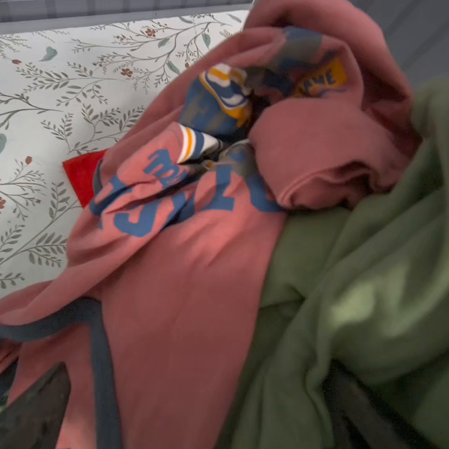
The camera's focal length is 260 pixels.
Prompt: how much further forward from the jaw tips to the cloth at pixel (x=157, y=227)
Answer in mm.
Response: 53

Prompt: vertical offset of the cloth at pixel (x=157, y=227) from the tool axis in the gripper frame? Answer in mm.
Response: up 30

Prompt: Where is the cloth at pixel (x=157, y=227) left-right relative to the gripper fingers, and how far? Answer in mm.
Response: left 17

